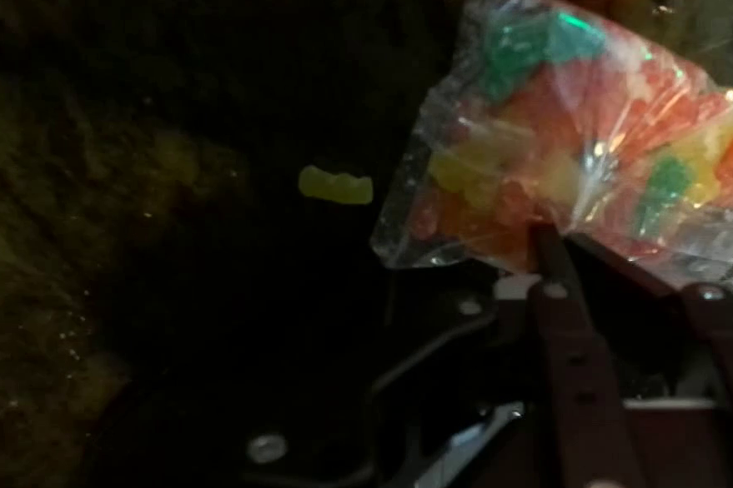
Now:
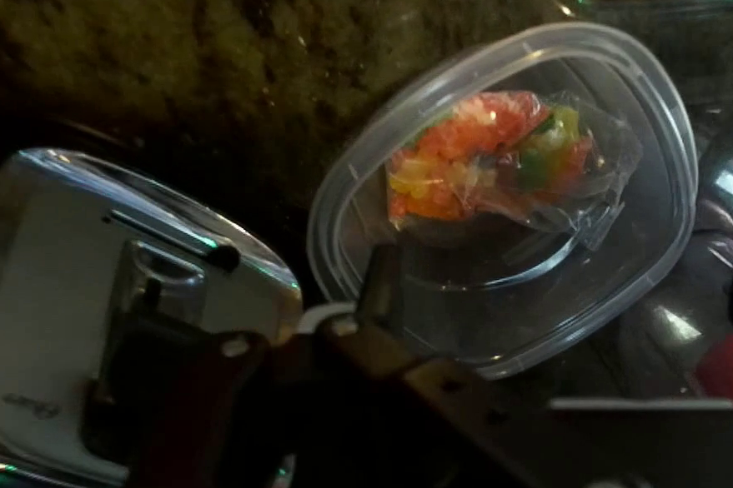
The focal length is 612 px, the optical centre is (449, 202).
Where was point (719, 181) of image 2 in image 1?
out of view
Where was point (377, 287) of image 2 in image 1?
on the gripper
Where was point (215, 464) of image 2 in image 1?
on the gripper
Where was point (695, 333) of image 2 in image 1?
out of view
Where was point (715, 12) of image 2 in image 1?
out of view
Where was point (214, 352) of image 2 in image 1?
on the gripper
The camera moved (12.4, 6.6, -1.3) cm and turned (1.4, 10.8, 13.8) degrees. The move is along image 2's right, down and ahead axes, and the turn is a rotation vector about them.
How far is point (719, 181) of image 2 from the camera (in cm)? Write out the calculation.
Match in image 1: out of view, so can't triangulate
Estimated depth ~ 40.0 cm
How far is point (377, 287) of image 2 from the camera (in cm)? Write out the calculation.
Match in image 1: it moves with the camera, so can't triangulate
Estimated depth ~ 13.2 cm
